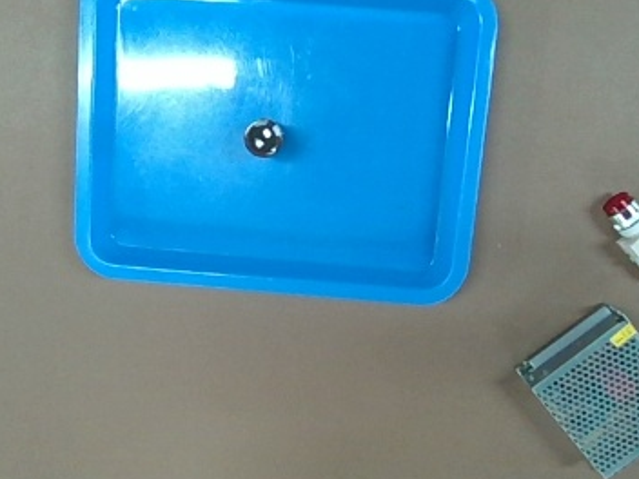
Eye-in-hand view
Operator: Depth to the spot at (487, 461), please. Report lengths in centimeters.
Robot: 64.8 cm
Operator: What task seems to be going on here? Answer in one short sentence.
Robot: A robot or hand-held gripper seems to be picking up a small shiny round object from a blue tray or placing it there.
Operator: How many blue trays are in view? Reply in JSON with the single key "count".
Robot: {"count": 1}
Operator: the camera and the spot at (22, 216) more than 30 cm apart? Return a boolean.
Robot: true
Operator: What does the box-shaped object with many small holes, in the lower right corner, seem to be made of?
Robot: Perforated metal
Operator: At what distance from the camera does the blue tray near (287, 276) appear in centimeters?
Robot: 59.8 cm
